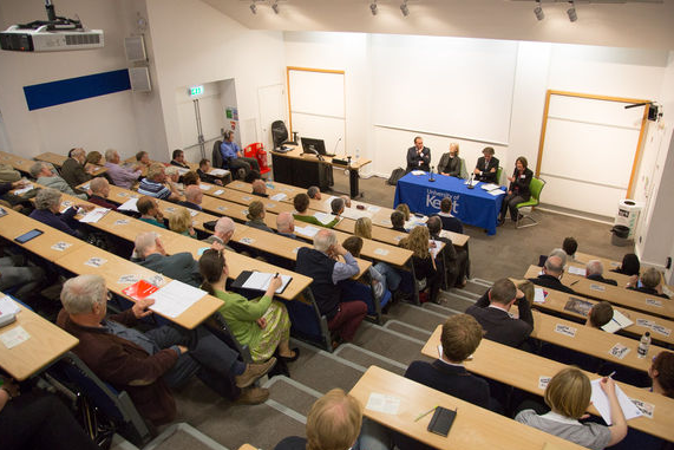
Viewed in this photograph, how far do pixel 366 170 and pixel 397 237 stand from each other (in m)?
5.24

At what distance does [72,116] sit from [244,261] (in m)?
6.23

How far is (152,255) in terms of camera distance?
4292 millimetres

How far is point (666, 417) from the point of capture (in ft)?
8.99

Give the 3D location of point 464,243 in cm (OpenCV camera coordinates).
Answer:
(174, 26, 628)

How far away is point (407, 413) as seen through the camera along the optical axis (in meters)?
2.66

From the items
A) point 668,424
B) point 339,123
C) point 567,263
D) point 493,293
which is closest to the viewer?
point 668,424

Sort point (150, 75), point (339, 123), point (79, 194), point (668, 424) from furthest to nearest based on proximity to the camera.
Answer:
1. point (339, 123)
2. point (150, 75)
3. point (79, 194)
4. point (668, 424)

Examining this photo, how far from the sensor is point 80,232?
5673mm

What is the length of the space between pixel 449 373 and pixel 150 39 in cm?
830

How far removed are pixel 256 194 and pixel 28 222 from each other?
3.08 meters

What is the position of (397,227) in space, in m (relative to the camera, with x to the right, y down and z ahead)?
(0.81, 0.03, 6.19)

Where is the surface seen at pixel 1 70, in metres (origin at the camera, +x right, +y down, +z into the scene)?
(-5.37, -2.48, 7.65)

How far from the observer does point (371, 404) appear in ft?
8.96

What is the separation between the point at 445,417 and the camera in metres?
2.61

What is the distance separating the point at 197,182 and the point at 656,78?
25.0ft

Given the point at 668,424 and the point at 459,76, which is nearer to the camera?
the point at 668,424

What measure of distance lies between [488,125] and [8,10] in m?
8.44

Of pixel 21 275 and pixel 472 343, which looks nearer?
pixel 472 343

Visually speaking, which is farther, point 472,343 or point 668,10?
point 668,10

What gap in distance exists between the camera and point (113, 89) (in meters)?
9.06

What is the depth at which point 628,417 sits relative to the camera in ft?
9.01

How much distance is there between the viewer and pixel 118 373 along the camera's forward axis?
3.08 m
